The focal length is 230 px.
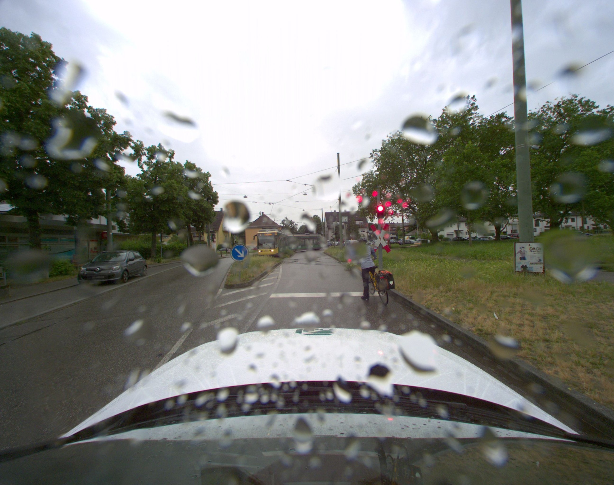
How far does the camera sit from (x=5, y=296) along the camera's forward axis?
26.3 feet

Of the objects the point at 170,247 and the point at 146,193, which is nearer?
the point at 146,193

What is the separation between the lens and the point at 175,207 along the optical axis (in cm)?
2194

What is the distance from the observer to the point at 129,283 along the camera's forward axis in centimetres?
1084

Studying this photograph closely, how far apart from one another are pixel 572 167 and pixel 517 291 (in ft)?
107

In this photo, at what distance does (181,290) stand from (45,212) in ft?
39.6

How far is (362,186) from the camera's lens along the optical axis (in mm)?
9700

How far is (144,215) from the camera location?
21961 millimetres

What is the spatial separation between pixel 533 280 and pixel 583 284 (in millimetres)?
883

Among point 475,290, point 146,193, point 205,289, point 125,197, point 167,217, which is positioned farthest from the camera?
point 167,217

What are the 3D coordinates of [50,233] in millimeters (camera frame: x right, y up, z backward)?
(-21063, 627, -18517)

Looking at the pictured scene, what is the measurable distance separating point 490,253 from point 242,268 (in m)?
14.4

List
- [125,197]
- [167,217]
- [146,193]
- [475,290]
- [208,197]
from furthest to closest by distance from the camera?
[208,197]
[167,217]
[146,193]
[125,197]
[475,290]

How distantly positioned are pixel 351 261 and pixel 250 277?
5.53 metres

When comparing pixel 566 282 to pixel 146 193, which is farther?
pixel 146 193

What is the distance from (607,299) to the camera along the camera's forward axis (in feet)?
15.3

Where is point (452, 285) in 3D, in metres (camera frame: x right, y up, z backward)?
(3.76, -1.17, -6.14)

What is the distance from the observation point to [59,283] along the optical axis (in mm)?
10881

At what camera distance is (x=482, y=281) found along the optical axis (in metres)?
6.21

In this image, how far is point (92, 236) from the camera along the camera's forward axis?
73.2ft

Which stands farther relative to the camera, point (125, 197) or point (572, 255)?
point (125, 197)

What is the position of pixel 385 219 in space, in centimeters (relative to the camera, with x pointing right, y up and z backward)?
(1261, 367, -3886)

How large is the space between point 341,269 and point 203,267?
677cm
